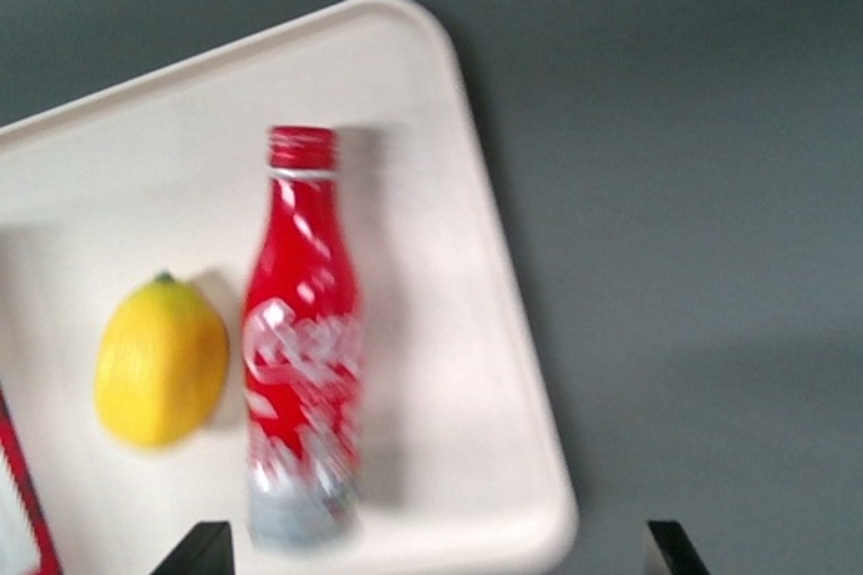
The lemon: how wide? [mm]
around 56 mm
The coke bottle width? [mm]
around 50 mm
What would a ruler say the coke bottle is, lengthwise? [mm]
around 185 mm
